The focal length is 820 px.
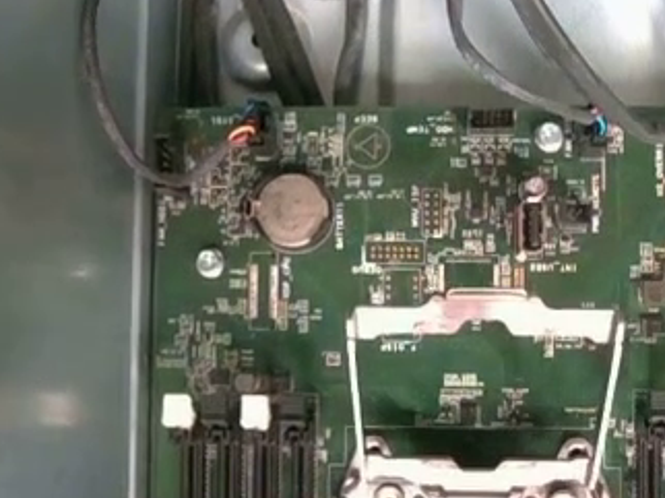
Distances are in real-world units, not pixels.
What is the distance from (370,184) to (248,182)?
3.4 centimetres

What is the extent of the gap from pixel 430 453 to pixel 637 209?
0.088 metres

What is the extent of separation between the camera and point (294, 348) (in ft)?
0.753

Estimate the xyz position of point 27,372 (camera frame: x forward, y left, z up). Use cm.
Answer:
(17.6, 6.3, -2.6)

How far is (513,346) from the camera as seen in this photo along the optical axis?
22.1cm

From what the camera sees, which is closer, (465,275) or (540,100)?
(540,100)

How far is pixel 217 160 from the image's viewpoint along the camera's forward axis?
0.727ft

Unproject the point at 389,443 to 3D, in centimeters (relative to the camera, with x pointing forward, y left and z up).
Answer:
(22.2, -1.6, -5.3)

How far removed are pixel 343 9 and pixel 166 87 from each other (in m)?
0.059

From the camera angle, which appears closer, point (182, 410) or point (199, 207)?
point (182, 410)

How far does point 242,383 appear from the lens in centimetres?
22.8

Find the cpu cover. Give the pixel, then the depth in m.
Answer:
(482, 308), 0.221 m

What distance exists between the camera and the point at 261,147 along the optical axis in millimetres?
237

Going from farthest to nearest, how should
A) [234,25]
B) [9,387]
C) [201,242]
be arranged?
1. [234,25]
2. [201,242]
3. [9,387]

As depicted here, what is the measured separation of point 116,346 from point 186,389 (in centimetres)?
2.4

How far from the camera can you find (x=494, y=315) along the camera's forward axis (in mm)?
218

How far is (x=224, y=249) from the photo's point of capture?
0.236 meters

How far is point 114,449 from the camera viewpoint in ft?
0.710
